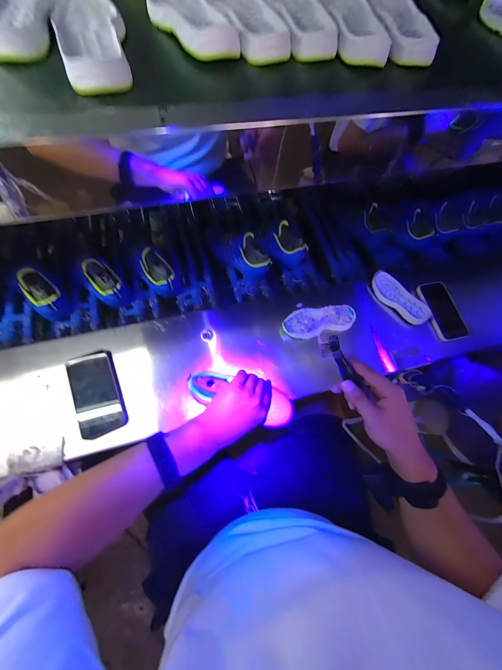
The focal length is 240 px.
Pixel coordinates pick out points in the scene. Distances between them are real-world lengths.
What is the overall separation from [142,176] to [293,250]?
39.3cm

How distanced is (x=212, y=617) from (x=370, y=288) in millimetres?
664

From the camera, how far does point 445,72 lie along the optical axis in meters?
0.528

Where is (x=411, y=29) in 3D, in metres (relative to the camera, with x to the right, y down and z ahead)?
(0.264, -0.500, 0.390)

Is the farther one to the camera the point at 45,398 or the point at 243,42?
the point at 45,398

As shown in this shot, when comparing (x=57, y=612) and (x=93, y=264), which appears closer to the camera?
(x=57, y=612)

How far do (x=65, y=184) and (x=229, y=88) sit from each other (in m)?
0.683

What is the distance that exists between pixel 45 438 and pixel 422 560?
65.0 cm

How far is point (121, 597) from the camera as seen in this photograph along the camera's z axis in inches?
34.40

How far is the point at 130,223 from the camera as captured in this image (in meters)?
0.688

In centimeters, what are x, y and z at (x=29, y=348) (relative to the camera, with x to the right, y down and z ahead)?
(-46.4, 2.9, 49.9)

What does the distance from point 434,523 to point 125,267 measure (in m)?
0.788

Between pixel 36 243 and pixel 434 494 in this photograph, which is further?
pixel 36 243

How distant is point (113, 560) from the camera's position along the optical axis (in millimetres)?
909

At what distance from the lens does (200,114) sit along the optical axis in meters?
0.362

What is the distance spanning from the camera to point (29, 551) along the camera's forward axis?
8.51 inches

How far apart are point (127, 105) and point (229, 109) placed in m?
0.152

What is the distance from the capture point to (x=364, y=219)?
0.682 m

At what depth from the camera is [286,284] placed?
2.157ft

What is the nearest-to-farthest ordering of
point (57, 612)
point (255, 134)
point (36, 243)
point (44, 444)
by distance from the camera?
1. point (57, 612)
2. point (44, 444)
3. point (255, 134)
4. point (36, 243)

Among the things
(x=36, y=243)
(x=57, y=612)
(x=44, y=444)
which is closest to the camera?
(x=57, y=612)

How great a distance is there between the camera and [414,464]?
0.319 meters

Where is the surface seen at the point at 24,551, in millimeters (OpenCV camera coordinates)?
(-203, 195, 214)
